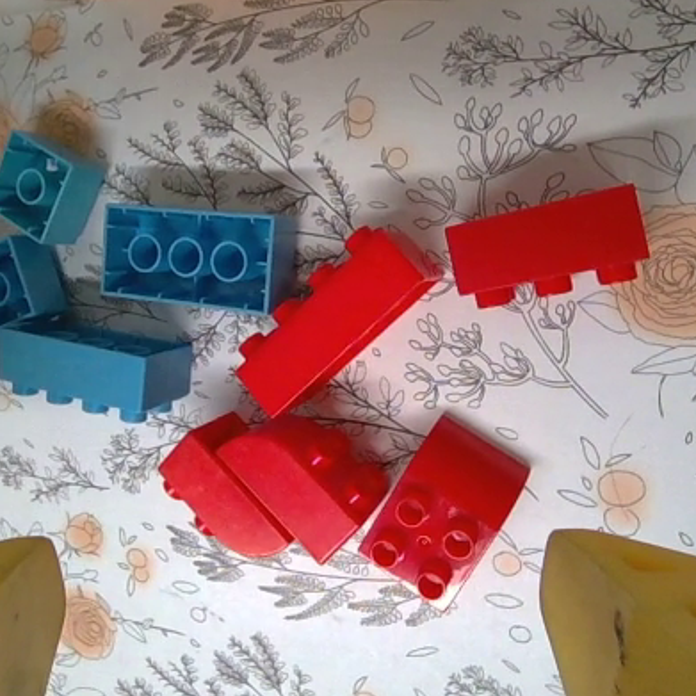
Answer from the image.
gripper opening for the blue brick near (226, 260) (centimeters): 3.1
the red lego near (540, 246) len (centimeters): 4.7
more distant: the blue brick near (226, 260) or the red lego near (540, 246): blue brick
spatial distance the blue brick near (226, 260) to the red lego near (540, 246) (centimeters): 9.9
